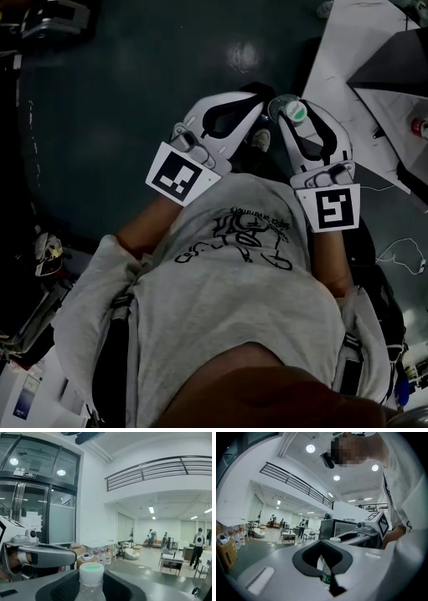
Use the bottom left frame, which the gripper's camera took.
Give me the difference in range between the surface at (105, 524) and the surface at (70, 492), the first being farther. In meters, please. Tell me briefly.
Relative to the surface at (70, 492), the surface at (105, 524) is further back by 0.91 metres.
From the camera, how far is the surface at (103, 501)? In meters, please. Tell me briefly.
The surface at (103, 501) appears at a camera distance of 3.44 metres.
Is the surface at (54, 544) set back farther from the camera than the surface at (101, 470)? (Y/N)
N
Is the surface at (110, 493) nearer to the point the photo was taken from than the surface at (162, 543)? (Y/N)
Y
